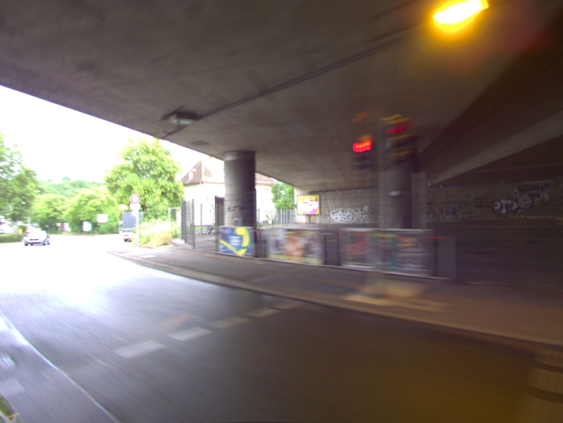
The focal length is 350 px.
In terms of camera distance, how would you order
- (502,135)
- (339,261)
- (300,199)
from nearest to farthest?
1. (339,261)
2. (502,135)
3. (300,199)

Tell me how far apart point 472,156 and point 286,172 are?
1300 centimetres

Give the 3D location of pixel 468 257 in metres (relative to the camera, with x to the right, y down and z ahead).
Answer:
(5.75, 1.39, 11.20)

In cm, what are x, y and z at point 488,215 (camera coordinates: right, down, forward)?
(2238, 40, 3933)

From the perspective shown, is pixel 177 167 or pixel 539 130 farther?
pixel 177 167

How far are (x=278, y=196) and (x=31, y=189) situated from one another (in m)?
37.0

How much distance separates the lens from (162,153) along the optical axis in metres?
47.1

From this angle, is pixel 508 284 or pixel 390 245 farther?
pixel 390 245

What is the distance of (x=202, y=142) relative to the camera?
45.9ft

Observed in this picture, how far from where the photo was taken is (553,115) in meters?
14.9

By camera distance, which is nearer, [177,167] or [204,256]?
[204,256]

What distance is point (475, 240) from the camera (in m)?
17.9

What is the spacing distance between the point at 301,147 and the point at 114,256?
10.1 meters

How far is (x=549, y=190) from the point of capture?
36601 mm

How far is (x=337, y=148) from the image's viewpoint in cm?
1696

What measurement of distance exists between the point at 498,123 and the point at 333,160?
8199 millimetres

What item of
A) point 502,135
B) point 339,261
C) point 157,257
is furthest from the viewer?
point 502,135

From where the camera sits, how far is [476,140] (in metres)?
21.0

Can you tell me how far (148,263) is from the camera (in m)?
11.5

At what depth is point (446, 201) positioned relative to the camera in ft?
136

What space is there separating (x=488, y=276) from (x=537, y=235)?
15.7 m

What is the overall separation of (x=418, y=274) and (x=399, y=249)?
593 mm

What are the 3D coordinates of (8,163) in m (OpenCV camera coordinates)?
(-35.97, -6.09, 44.32)
